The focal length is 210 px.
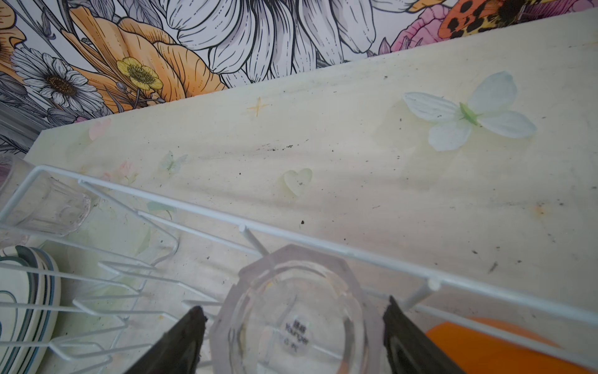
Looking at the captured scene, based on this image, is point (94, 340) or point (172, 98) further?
point (172, 98)

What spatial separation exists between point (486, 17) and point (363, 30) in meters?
0.149

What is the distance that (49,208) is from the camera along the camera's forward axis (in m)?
0.270

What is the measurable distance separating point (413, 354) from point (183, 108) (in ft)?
1.336

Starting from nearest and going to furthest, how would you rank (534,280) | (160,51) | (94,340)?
(534,280)
(94,340)
(160,51)

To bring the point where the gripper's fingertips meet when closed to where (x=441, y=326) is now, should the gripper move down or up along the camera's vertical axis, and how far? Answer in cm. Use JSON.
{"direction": "down", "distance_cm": 2.6}

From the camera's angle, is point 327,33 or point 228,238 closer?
point 228,238

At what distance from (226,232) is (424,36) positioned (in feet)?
1.149

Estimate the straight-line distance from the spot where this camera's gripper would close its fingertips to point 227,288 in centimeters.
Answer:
13.7

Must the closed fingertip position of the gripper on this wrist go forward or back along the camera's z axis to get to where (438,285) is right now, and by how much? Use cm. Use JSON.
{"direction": "back", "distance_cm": 2.1}

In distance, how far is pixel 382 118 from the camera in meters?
0.243

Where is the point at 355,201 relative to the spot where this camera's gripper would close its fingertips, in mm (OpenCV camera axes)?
(64, -47, 117)

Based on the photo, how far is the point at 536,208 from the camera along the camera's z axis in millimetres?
171

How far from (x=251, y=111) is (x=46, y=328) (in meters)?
0.330

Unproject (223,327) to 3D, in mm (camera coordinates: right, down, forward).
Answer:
(-28, 49, 85)

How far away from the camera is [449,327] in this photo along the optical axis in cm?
12.9

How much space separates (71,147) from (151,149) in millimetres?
210

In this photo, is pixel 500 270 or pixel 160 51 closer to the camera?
pixel 500 270

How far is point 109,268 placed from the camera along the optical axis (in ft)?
0.824

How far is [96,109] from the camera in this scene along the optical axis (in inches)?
16.91

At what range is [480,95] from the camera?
22.2 centimetres

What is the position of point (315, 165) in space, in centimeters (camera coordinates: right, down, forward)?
(2.6, -3.4, 24.1)

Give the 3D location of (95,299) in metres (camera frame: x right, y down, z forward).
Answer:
(-0.230, 0.109, 0.243)

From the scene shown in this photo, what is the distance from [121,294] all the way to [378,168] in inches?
12.46

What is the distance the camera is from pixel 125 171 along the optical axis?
1.075ft

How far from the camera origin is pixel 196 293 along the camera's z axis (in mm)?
216

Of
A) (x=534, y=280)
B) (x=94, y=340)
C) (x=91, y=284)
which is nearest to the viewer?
(x=534, y=280)
